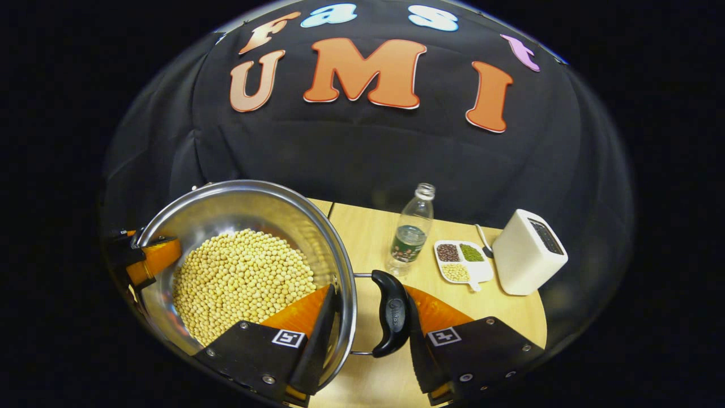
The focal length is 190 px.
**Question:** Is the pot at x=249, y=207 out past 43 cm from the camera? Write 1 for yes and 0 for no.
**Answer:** 0

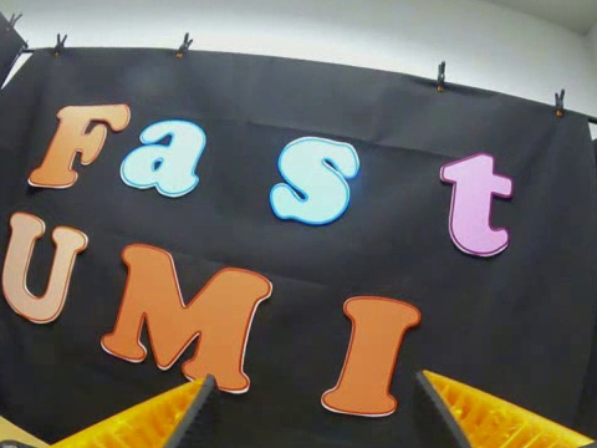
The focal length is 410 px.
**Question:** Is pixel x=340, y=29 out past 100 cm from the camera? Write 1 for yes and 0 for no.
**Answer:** 1

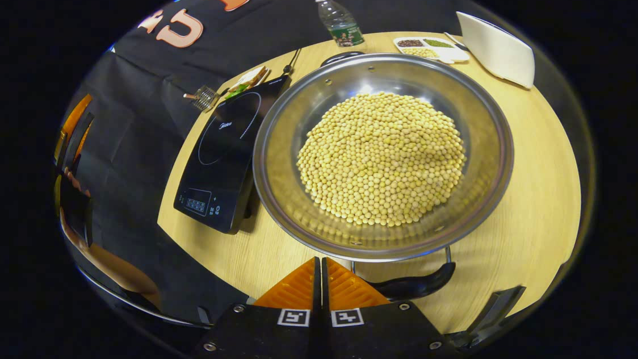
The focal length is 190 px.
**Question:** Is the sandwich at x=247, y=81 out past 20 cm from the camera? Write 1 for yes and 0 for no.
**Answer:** 1

